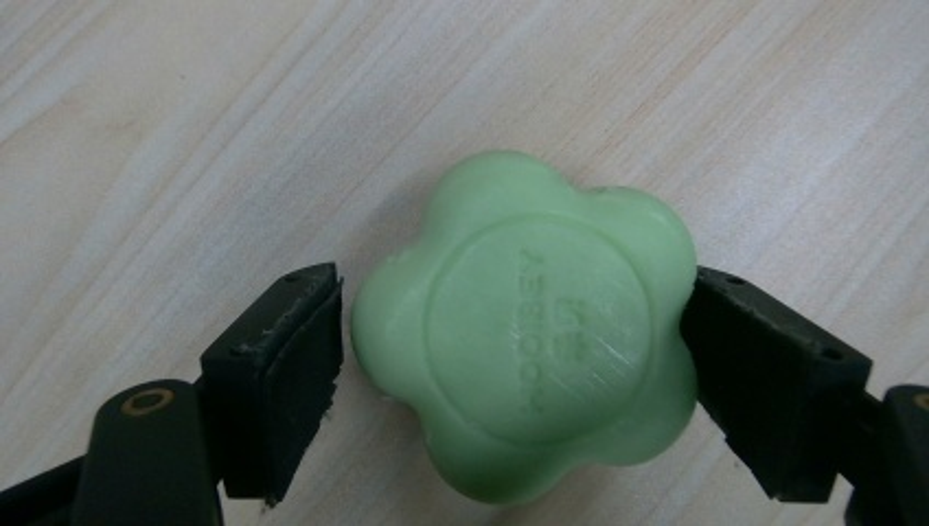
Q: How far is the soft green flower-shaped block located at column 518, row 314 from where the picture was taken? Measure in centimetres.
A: 7.9 centimetres
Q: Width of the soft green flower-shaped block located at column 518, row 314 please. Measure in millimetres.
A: 55 millimetres
